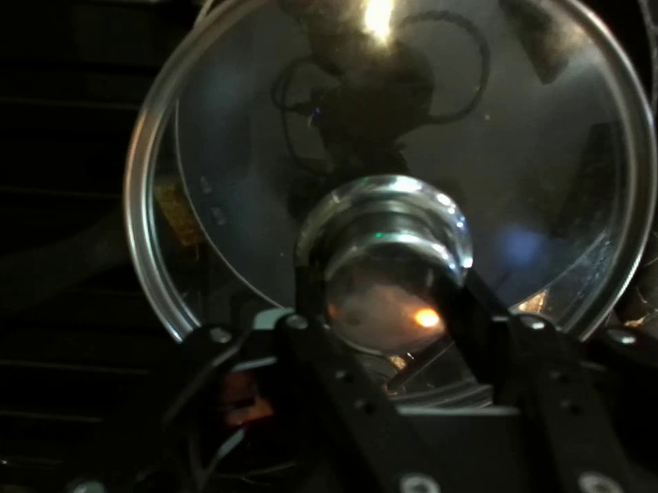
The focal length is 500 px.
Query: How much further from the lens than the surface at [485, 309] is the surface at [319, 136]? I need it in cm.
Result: 4.1 centimeters.
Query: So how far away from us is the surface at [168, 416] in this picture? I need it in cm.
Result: 9.0 centimeters.
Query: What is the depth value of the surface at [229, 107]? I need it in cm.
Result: 17.6 centimeters.
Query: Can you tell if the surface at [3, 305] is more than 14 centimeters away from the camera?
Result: Yes.
